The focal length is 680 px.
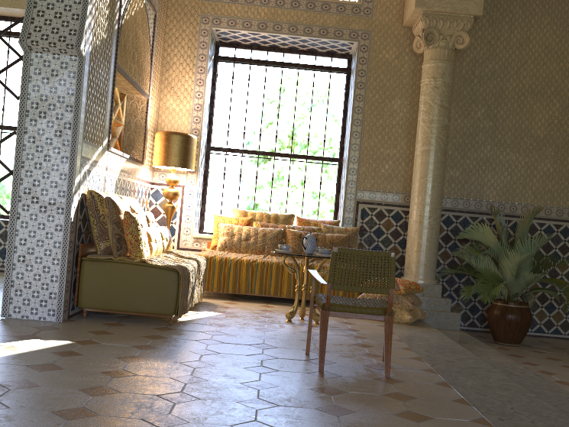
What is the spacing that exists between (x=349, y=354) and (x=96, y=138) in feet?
14.0

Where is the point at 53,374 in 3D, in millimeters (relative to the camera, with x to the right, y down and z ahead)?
(-1874, 1306, 5481)

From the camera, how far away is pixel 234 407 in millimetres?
4961

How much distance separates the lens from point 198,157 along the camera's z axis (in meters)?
12.9

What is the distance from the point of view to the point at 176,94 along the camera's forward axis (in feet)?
42.5

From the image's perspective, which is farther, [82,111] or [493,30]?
[493,30]

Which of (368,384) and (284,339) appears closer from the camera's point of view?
(368,384)

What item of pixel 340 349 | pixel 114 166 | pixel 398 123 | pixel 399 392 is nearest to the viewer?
pixel 399 392

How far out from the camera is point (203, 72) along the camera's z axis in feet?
42.5

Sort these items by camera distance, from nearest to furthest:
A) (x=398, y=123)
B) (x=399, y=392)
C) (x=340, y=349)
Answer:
(x=399, y=392) < (x=340, y=349) < (x=398, y=123)

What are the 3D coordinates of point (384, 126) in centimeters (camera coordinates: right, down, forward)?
(192, -167, 1299)

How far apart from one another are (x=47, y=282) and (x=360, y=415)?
4.44m

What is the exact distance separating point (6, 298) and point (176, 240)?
5.20 meters

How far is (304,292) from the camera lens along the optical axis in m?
9.83

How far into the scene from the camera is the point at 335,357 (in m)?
7.25

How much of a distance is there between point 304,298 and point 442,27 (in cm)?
563

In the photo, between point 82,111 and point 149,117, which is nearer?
point 82,111

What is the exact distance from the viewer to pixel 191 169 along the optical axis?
12.4 meters

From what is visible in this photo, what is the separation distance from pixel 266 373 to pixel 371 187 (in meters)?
7.32

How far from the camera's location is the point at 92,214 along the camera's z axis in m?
8.53

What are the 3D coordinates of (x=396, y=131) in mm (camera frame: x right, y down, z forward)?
(2154, -1580, 12978)

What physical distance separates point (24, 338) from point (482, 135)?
9346 millimetres

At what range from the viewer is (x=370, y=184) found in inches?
511
